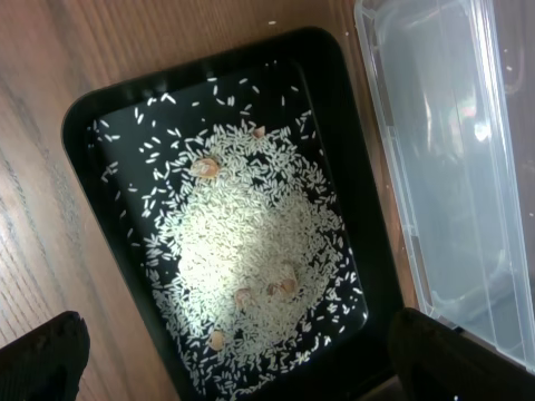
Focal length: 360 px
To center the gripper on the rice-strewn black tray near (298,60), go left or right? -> right
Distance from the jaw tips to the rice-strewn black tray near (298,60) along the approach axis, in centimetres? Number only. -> 22.4
